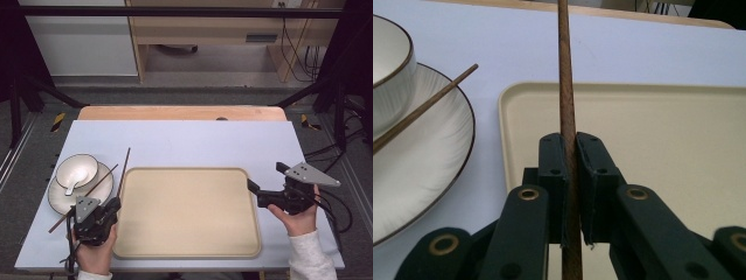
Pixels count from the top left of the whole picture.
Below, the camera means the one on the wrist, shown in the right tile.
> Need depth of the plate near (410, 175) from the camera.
roughly 0.170 m
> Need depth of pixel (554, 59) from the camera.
roughly 0.322 m
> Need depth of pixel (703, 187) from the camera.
roughly 0.228 m
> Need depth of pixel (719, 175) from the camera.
roughly 0.242 m
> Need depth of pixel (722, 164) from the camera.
roughly 0.252 m
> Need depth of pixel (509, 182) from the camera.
roughly 0.178 m
